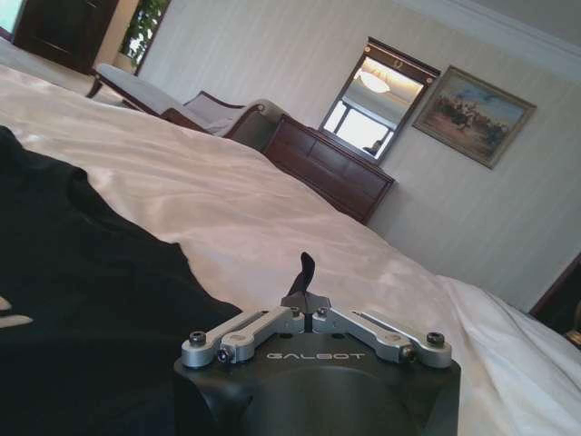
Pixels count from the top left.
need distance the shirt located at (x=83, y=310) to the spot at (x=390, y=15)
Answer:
The distance is about 3.61 meters.
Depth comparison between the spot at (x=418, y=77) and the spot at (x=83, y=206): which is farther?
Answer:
I'd go with the spot at (x=418, y=77).
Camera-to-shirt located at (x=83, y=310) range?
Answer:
0.29 meters from the camera.
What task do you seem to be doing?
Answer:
I seem to be handling or folding a piece of clothing laid out on a bed.
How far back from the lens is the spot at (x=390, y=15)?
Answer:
3.15 meters, roughly.
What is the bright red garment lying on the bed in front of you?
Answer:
The garment on the bed is black, not red, and it looks like a shirt.
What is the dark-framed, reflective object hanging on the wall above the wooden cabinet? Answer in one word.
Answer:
Mirror
